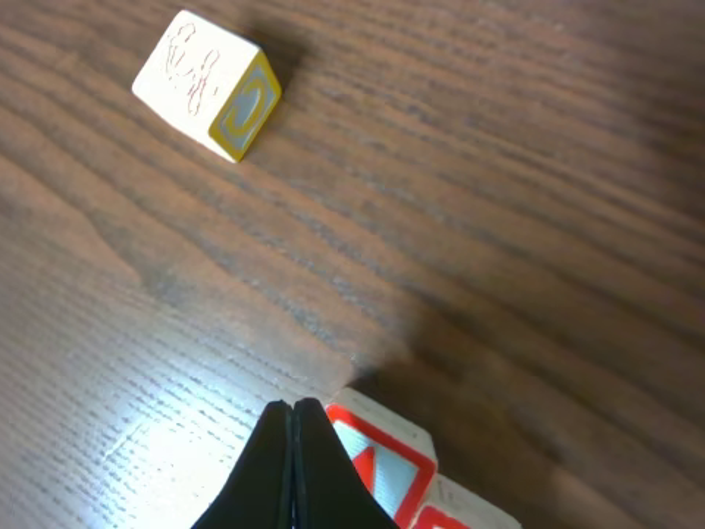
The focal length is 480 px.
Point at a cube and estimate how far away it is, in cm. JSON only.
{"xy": [389, 447], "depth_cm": 11.6}
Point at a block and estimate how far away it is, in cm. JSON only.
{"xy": [207, 85], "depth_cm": 13.8}
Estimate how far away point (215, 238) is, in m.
0.164
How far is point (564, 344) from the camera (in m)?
0.135
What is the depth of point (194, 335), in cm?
16.2
